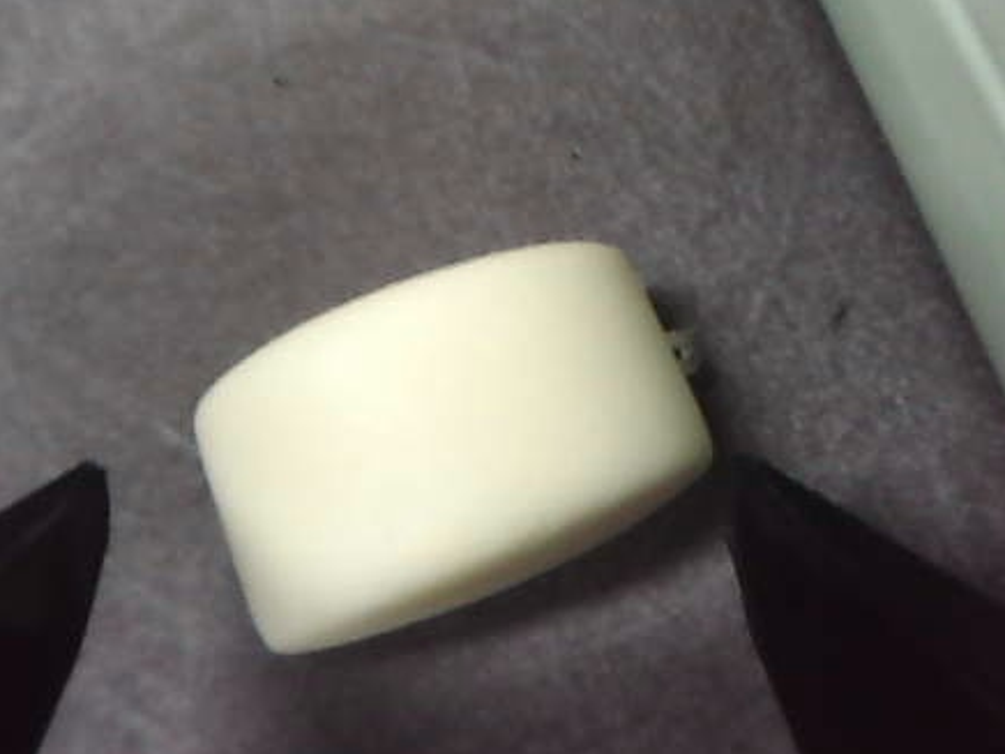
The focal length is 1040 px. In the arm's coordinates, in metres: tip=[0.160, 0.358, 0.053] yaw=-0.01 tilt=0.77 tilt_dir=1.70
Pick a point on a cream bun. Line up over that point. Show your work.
Cream bun: pixel (459, 446)
Spot straight below the gripper: (425, 495)
Offset right in the picture ≈ 0.005 m
Offset up in the picture ≈ 0.004 m
Picture right, in the arm's axes = (cos(yaw), sin(yaw)) = (cos(-0.01), sin(-0.01)) = (1.000, -0.010)
Picture up, in the arm's axes = (-sin(yaw), cos(yaw)) = (0.010, 1.000)
Move = offset right * picture right + offset up * picture up = 0.005 * (1.000, -0.010) + 0.004 * (0.010, 1.000) = (0.005, 0.004) m
Target = tip + move = (0.160, 0.358) + (0.005, 0.004) = (0.165, 0.362) m
Length of the move = sqrt(0.005^2 + 0.004^2) = 0.006 m
Already lined up (within 0.02 m)? 0.006 < 0.02, so yes
